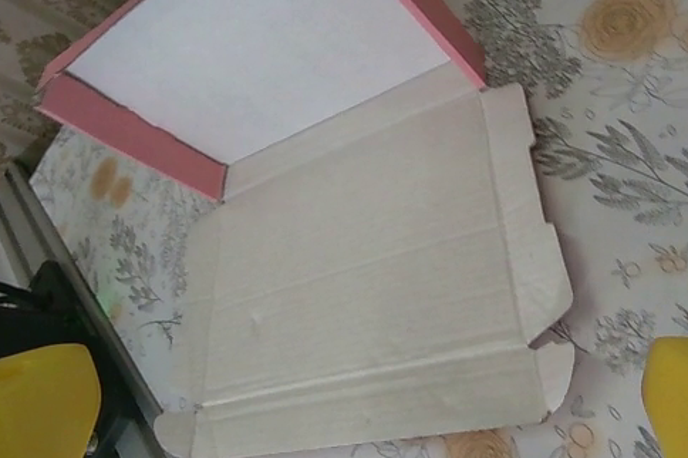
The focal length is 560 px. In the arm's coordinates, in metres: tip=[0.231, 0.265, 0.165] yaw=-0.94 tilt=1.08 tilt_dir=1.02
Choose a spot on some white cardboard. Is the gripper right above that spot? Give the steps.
White cardboard: pixel (377, 270)
Spot straight below the gripper: (609, 417)
Error right in the picture ≈ -0.093 m
Error up in the picture ≈ 0.071 m
Picture right, in the arm's axes = (cos(yaw), sin(yaw)) = (cos(-0.94), sin(-0.94)) = (0.590, -0.808)
Picture up, in the arm's axes = (-sin(yaw), cos(yaw)) = (0.808, 0.590)
Move = error right · picture right + error up · picture up = -0.093 · (0.590, -0.808) + 0.071 · (0.808, 0.590) = (0.002, 0.117) m
Goal = tip + move = (0.231, 0.265) + (0.002, 0.117) = (0.233, 0.382) m
Distance to move = √(0.002² + 0.117²) = 0.117 m
Lined up (within 0.02 m)? 0.117 ≥ 0.02, so no
